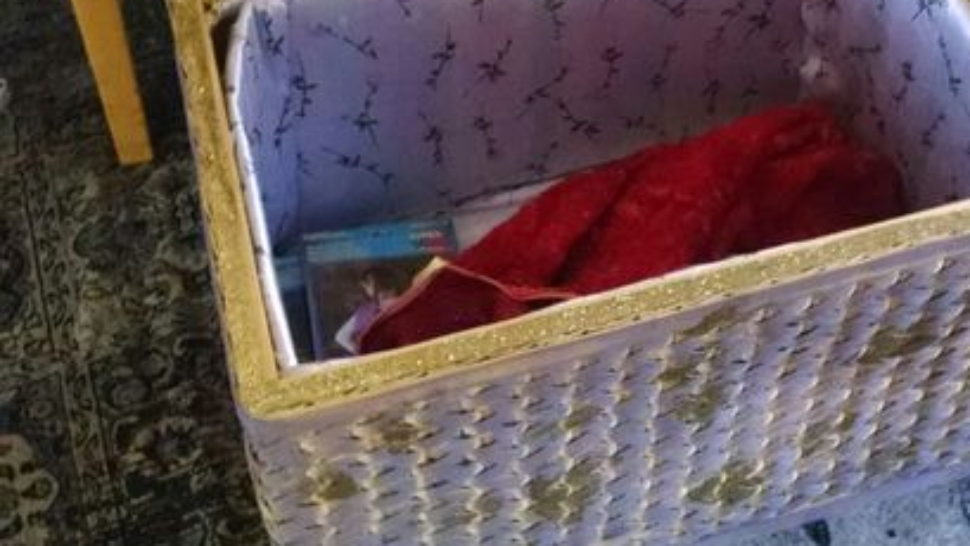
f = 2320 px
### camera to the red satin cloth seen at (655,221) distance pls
The camera is separated from the red satin cloth seen at (655,221) by 6.2 ft.

